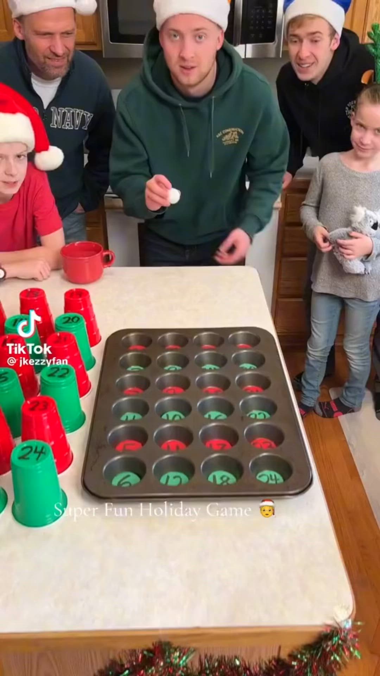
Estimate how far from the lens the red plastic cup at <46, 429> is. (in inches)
51.1 in
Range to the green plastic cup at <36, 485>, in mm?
1228 mm
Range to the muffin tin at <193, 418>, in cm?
139.2 cm
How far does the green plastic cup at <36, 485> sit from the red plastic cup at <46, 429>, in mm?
104 mm
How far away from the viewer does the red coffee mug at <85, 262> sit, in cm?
184.1 cm
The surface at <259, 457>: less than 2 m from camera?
Yes
